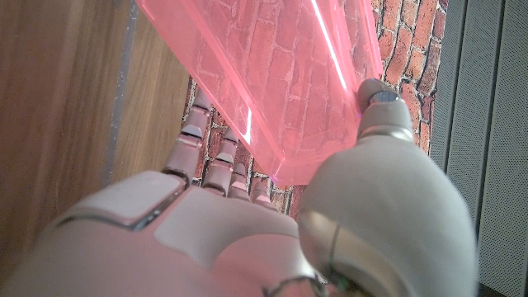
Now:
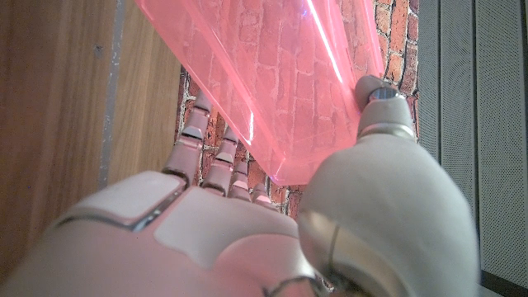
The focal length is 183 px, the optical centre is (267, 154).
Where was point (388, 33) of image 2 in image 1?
[412, 27]
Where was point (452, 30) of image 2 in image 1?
[476, 32]
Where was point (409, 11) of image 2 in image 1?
[438, 6]
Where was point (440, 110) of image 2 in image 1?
[454, 115]
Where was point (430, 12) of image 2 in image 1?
[454, 11]
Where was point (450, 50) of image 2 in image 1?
[472, 53]
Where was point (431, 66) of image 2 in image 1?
[449, 68]
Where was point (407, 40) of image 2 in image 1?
[432, 37]
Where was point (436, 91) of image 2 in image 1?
[452, 94]
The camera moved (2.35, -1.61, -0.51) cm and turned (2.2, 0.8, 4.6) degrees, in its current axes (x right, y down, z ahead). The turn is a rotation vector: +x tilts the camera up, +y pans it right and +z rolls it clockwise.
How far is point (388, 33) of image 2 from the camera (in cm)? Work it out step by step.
In image 1: (412, 27)
Lens distortion: small, but non-square pixels can throw off triangulation
Depth ≈ 67.4 cm
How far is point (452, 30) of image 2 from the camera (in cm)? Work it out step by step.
In image 1: (476, 32)
Lens distortion: small, but non-square pixels can throw off triangulation
Depth ≈ 128.8 cm
